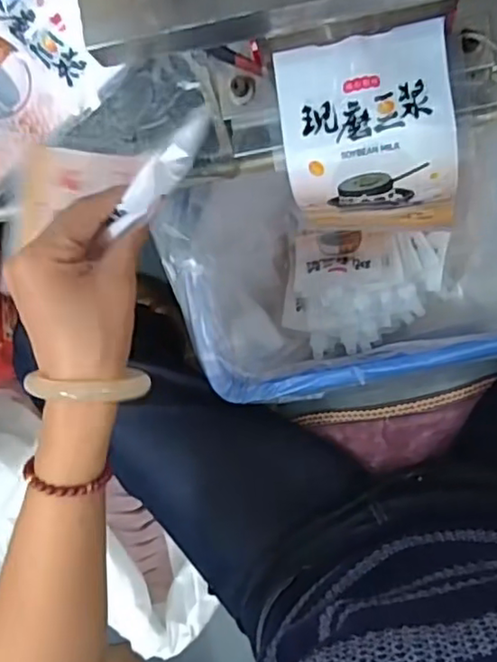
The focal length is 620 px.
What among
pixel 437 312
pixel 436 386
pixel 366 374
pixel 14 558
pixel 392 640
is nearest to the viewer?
pixel 392 640

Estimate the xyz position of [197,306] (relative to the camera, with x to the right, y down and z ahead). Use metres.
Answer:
(-0.046, -0.021, 0.566)

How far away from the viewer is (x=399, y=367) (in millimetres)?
541

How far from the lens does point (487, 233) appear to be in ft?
1.955

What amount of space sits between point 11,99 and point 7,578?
307mm

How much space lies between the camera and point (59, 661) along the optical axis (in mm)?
353

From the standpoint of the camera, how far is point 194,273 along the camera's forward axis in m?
0.561

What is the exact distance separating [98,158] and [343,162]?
17.4 centimetres

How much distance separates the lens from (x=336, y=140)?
14.07 inches

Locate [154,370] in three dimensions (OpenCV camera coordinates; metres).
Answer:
(-0.091, 0.040, 0.605)

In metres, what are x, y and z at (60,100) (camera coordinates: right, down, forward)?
(-0.124, -0.151, 0.431)

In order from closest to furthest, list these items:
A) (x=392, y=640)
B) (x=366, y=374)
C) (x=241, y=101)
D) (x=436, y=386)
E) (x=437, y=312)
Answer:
(x=392, y=640) → (x=241, y=101) → (x=366, y=374) → (x=436, y=386) → (x=437, y=312)

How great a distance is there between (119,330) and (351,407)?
1.072 ft

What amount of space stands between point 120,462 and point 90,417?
0.961 ft

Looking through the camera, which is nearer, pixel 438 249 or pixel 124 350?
pixel 124 350

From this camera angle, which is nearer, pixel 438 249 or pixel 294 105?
pixel 294 105

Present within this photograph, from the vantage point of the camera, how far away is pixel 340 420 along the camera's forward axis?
0.632m

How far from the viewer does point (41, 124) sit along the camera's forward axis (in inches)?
17.22

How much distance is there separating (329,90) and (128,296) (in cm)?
16.1

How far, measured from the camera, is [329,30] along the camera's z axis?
347mm

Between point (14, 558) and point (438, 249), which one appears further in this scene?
point (438, 249)

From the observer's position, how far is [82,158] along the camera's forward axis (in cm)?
43.3

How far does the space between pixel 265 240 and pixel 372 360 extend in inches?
6.73
